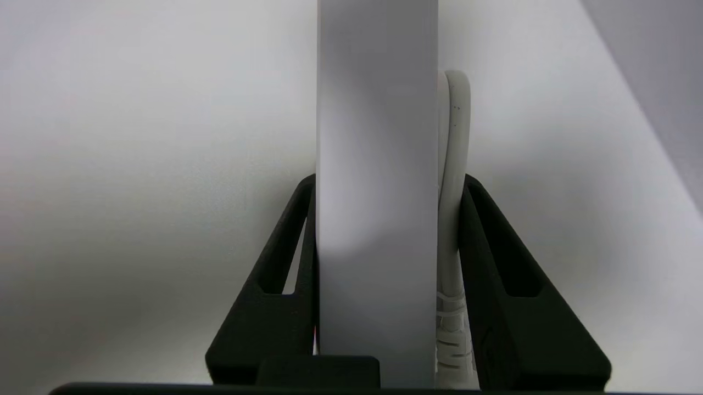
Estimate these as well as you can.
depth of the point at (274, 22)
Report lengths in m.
Approximately 0.155 m.
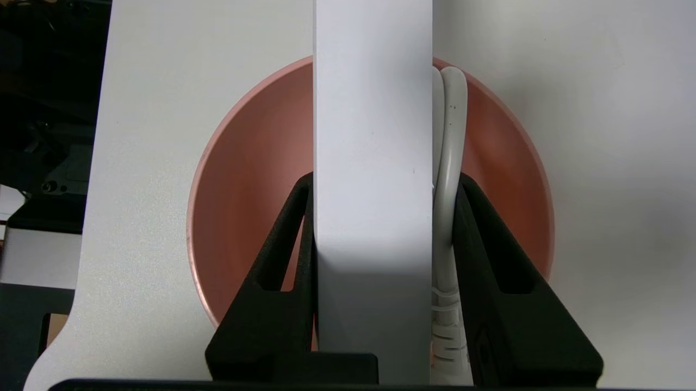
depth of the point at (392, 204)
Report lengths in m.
Approximately 0.102 m.
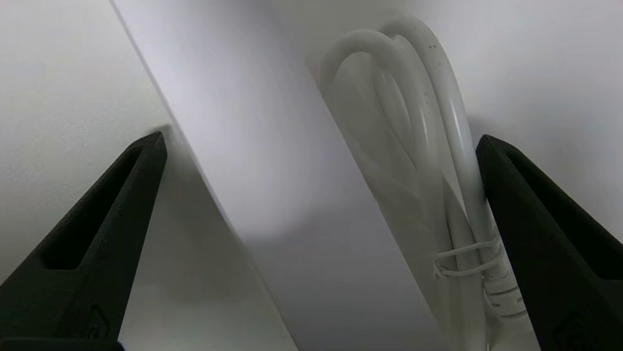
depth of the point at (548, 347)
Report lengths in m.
Approximately 0.085 m.
